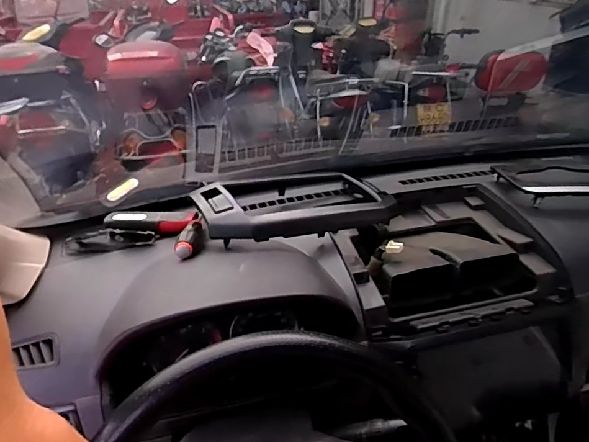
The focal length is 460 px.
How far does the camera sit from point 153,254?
70.0 cm

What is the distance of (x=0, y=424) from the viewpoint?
0.18 metres

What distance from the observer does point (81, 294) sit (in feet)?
2.06

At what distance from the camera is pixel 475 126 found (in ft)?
3.32

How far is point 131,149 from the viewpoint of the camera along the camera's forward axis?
2.67m

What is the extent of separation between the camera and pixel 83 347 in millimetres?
575

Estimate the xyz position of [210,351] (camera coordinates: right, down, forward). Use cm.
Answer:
(-7.2, 11.2, 39.5)

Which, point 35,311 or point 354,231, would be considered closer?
point 35,311

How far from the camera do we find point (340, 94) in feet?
9.15

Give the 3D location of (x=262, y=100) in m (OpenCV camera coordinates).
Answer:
(-0.200, -0.743, 2.846)

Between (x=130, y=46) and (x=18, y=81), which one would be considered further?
(x=130, y=46)

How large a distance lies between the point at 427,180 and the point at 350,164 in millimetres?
159

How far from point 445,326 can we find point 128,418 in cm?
44.8

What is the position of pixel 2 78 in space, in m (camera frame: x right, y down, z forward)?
(-1.430, -0.697, 2.221)

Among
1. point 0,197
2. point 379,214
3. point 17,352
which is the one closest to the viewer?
point 17,352

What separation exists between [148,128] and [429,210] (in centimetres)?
213.8

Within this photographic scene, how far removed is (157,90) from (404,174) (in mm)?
1799

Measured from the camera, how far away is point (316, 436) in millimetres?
493

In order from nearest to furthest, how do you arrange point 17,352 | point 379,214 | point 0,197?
point 17,352, point 379,214, point 0,197

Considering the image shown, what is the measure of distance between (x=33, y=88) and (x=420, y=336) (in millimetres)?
2439

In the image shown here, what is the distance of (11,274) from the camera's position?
602 mm

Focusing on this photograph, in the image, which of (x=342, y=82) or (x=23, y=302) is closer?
(x=23, y=302)

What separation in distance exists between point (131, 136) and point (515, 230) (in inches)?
92.44
